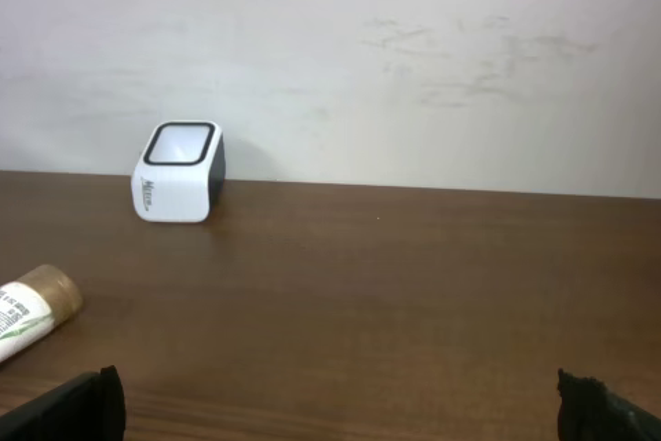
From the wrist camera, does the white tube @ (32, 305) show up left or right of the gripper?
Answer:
Left, as far as I can tell.
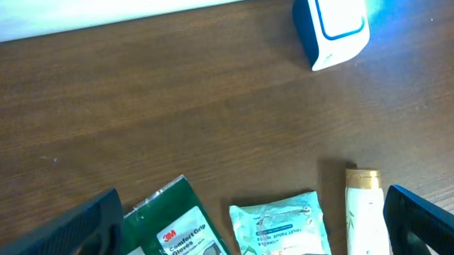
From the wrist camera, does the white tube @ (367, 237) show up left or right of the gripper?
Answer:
Right, as far as I can tell.
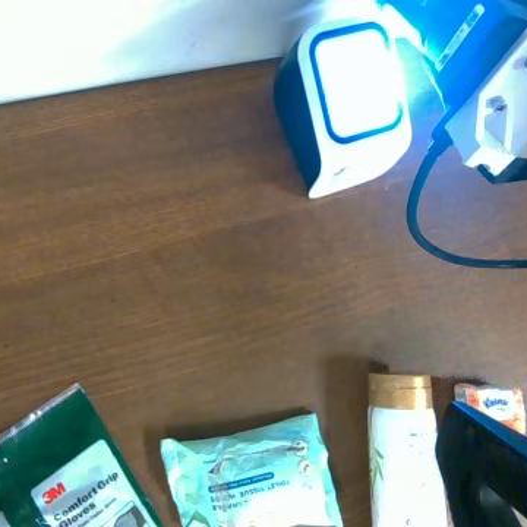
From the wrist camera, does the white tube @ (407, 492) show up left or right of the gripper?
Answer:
Right, as far as I can tell.
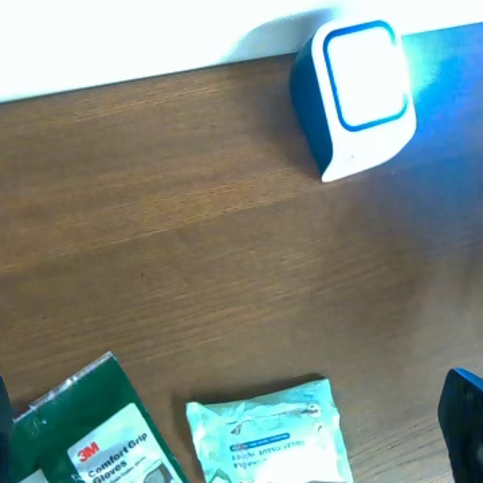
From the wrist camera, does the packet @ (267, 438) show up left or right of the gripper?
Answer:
Right, as far as I can tell.
